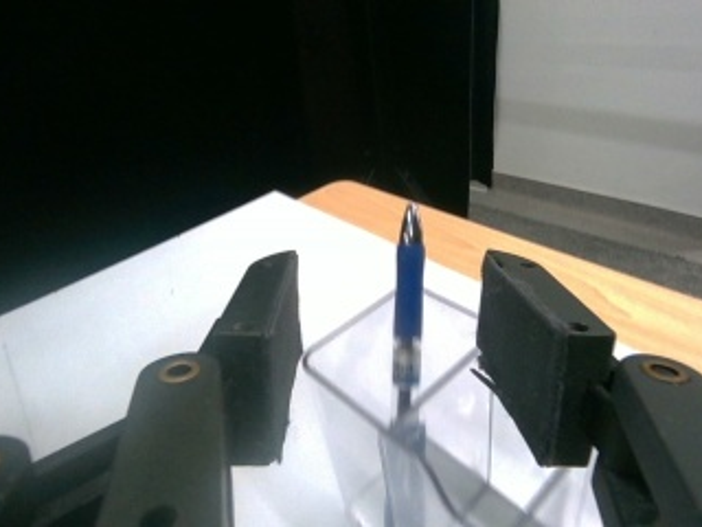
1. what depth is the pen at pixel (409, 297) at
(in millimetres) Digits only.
191
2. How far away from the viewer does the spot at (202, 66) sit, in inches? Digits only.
43.8
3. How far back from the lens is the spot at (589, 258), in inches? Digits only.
57.4
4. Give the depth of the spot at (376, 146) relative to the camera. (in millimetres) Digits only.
1437
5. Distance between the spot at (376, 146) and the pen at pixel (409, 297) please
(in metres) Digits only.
1.300
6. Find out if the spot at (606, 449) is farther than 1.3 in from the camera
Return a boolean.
true
